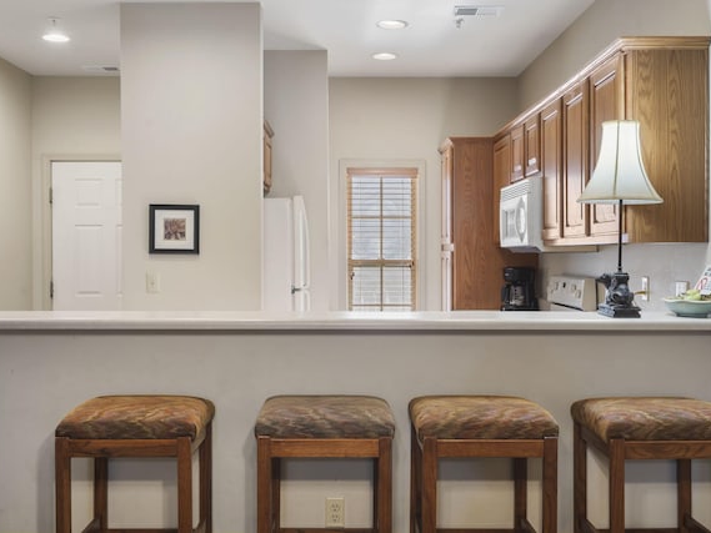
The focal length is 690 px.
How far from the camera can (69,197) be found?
526 cm

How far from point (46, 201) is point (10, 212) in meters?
0.38

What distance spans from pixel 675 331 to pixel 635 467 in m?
0.51

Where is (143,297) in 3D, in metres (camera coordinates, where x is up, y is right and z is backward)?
(-0.17, -1.16, -3.76)

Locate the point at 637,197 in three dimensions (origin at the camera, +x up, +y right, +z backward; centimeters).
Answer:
(24, 100, -247)

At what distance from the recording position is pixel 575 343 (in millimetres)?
2493

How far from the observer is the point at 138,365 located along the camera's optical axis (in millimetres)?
2477

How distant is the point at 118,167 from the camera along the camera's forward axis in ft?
17.3

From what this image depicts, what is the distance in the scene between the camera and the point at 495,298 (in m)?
5.02

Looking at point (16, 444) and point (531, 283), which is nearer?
point (16, 444)

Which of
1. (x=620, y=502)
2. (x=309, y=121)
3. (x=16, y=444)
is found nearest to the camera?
(x=620, y=502)

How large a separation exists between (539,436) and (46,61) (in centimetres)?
434

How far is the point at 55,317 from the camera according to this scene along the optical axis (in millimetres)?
2437

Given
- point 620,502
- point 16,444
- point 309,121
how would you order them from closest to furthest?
1. point 620,502
2. point 16,444
3. point 309,121

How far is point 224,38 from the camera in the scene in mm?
3743

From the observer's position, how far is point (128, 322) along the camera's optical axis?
7.77 ft

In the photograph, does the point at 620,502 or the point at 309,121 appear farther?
the point at 309,121

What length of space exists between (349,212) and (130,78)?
235cm

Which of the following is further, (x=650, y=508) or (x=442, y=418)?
(x=650, y=508)

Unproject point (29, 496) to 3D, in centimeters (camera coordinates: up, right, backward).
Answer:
(-83, -118, -250)

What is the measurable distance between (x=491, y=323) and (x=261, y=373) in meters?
0.83

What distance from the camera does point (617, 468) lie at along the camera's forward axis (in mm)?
2063

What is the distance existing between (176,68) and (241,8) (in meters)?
0.48
